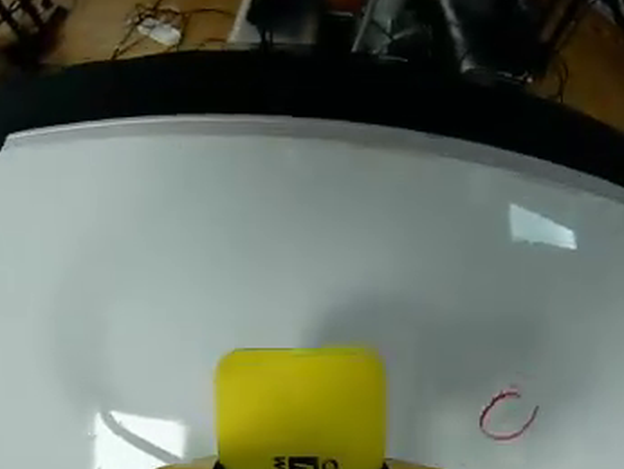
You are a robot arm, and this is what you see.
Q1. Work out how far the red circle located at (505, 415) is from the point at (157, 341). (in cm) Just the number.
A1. 19.1

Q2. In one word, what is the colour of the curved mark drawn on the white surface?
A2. Red

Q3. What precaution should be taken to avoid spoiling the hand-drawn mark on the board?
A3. Avoid rubbing or wiping it.

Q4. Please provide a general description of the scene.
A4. A glossy white surface with a dark band beyond its far edge fills most of the view, and it carries a roughly drawn red loop and bright reflections. A yellow object with black lettering extends in from the bottom edge. Beyond the dark band, cables and other items are visible on a brown floor.

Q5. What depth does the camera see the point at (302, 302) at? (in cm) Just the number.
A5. 18.9

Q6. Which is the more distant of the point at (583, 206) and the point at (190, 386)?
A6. point at (583, 206)

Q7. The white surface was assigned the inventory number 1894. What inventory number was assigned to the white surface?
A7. Number 1894

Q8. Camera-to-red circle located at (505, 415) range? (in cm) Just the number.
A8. 16.9

